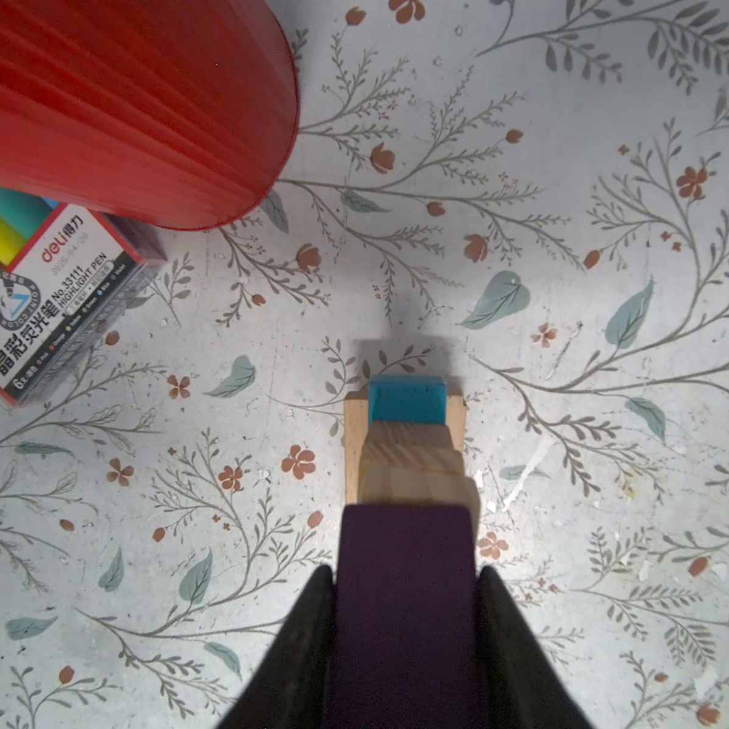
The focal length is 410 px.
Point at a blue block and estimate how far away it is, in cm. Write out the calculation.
Location: (401, 398)
Endpoints: (368, 399), (446, 400)
Apparent size = √((446 - 368)² + (400 - 399)²) = 78 px
Actual size ≈ 2.9 cm
Distance = focal length × actual size / apparent size = 410 × 2.9 / 78 = 15.2 cm
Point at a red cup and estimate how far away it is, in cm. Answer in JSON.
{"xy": [122, 107], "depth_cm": 9.9}
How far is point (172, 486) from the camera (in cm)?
21.0
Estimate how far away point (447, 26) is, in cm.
17.5
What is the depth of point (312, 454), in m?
0.204
